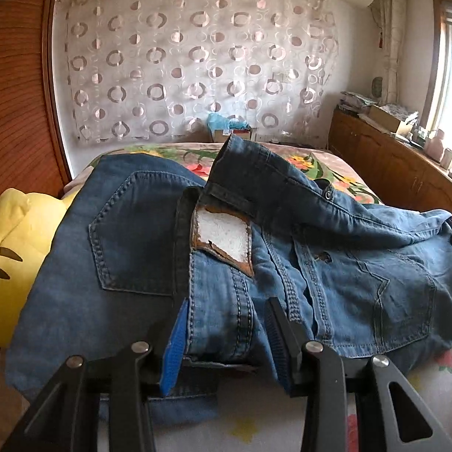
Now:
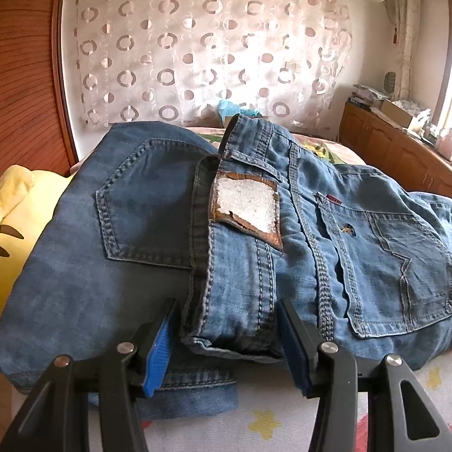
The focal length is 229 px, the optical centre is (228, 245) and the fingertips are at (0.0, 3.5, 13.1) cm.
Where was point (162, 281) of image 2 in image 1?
[150, 308]
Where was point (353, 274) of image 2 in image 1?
[324, 301]
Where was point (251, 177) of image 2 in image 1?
[227, 211]
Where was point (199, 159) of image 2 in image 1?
[181, 191]
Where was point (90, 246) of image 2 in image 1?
[86, 278]
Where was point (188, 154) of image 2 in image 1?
[171, 186]
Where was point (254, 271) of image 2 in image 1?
[232, 293]
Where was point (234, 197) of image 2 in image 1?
[212, 228]
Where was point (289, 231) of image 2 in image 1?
[260, 260]
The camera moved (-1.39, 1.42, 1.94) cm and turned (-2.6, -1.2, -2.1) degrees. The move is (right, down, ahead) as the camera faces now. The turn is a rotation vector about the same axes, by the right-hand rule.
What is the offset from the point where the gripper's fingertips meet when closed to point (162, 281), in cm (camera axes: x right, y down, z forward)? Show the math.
Same point in image 1: (150, 308)
Lens distortion: too large to triangulate
Estimated depth ≈ 13.6 cm
Right of the camera ≈ -4.1 cm
Down from the camera ≈ 2.2 cm
Offset = (right, down, depth) - fingertips = (-4.1, 2.2, 13.6) - (0.0, 3.5, 13.1) = (-4.1, -1.3, 0.5) cm
Would closing now pinch that exact spot? maybe
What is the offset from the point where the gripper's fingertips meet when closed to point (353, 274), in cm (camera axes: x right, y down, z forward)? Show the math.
Same point in image 1: (324, 301)
Lens distortion: too large to triangulate
Estimated depth ≈ 16.0 cm
Right of the camera ≈ 9.9 cm
Down from the camera ≈ 2.3 cm
Offset = (right, down, depth) - fingertips = (9.9, 2.3, 16.0) - (0.0, 3.5, 13.1) = (9.9, -1.2, 2.9) cm
Would closing now pinch that exact spot? no
